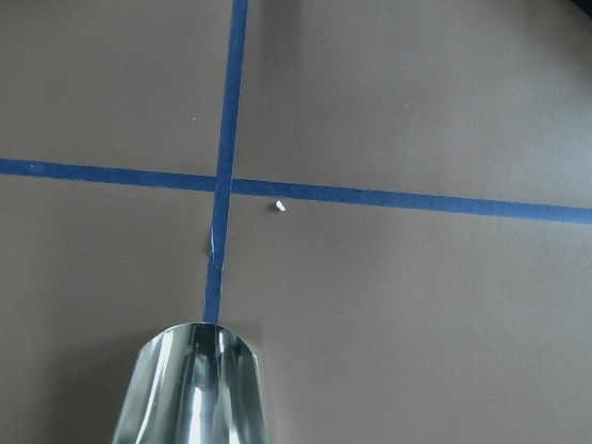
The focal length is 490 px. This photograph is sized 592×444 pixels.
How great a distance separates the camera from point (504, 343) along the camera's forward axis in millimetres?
331

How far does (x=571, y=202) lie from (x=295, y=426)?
0.236 meters

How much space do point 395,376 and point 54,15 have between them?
326mm

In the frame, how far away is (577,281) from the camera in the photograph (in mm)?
335

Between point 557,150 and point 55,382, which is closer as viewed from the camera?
point 55,382

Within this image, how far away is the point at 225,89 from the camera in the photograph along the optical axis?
0.323m

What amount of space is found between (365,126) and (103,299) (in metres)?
0.205

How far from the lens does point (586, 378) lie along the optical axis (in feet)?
1.096

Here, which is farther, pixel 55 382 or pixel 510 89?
pixel 510 89

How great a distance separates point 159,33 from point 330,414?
0.274 meters

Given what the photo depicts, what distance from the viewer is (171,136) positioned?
1.049 ft

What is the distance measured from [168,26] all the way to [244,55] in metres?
0.053

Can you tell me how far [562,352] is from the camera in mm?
333

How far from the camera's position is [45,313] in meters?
0.313

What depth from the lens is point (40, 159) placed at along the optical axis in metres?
0.314

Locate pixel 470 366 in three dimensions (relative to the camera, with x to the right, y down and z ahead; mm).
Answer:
(115, 95, 329)

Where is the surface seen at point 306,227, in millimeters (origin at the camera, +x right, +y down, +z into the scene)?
(7, 3, 324)

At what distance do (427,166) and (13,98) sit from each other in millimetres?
275

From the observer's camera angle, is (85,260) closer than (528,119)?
Yes

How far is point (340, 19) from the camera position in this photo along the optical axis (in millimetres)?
329

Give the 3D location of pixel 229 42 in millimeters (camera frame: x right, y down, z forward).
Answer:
(-44, -119, 324)
